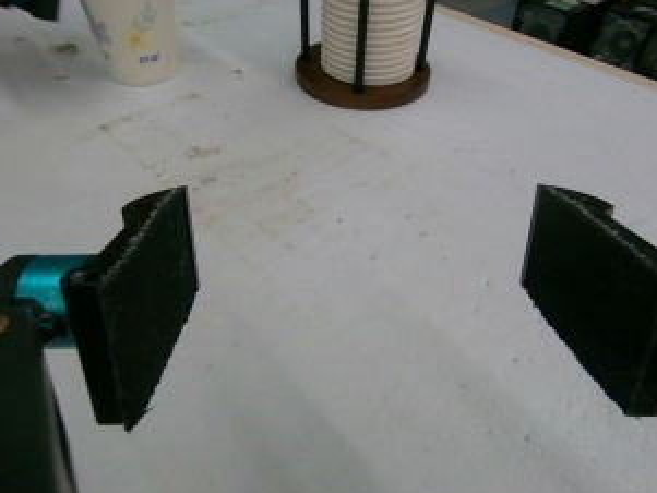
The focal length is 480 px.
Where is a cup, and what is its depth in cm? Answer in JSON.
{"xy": [127, 7], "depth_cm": 32.3}
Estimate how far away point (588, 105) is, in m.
0.360
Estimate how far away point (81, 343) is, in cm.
7.1
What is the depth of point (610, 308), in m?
0.080
